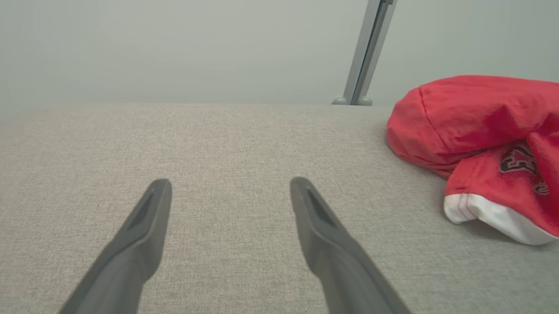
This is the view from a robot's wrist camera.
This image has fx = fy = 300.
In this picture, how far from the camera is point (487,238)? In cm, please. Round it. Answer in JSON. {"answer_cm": 24}
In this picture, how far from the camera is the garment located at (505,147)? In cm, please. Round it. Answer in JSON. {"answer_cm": 27}
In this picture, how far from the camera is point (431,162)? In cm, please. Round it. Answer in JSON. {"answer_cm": 30}
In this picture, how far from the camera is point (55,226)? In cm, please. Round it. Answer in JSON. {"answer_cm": 20}
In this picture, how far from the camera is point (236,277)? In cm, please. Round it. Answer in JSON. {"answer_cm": 19}
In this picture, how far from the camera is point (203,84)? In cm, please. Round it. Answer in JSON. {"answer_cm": 74}
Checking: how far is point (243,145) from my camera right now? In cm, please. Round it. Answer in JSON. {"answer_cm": 32}
